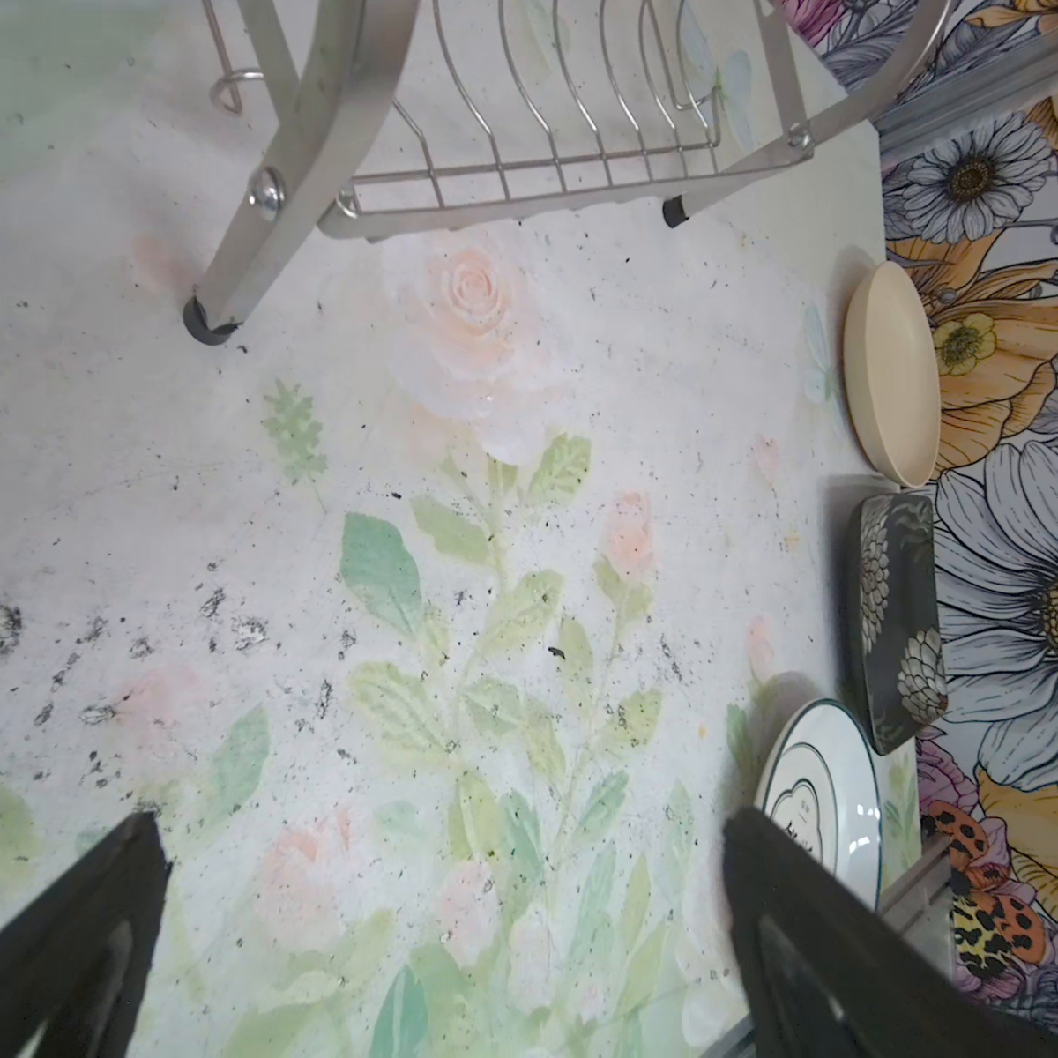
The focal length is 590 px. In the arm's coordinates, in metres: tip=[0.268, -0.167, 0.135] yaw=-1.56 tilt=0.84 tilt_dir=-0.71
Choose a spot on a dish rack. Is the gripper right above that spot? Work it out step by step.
Dish rack: pixel (624, 82)
Going straight down, the gripper lands at: (215, 719)
Gap right in the image ≈ 0.222 m
Gap up in the image ≈ 0.321 m
Image right, in the arm's axes = (cos(yaw), sin(yaw)) = (cos(-1.56), sin(-1.56)) = (0.011, -1.000)
Image up, in the arm's axes = (-sin(yaw), cos(yaw)) = (1.000, 0.011)
Move = gap right · image right + gap up · image up = 0.222 · (0.011, -1.000) + 0.321 · (1.000, 0.011) = (0.323, -0.218) m
Target = tip + move = (0.268, -0.167) + (0.323, -0.218) = (0.591, -0.385) m
Length of the move = √(0.323² + (-0.218)²) = 0.390 m
Lined up (within 0.02 m)? 0.390 ≥ 0.02, so no
